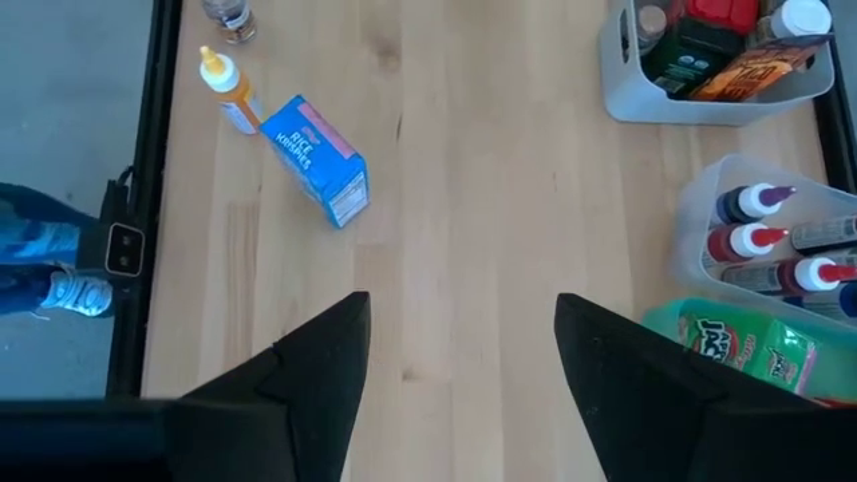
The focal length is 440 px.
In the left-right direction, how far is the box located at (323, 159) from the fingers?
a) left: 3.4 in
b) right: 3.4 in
a

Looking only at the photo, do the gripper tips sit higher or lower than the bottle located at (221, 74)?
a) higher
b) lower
b

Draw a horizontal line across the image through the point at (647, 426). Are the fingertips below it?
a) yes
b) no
b

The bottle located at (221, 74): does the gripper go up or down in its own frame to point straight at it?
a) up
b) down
a

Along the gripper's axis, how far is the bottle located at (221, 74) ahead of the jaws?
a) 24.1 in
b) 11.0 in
b

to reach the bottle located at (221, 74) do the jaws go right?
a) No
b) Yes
a

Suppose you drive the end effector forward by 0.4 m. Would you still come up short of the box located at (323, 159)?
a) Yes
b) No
b

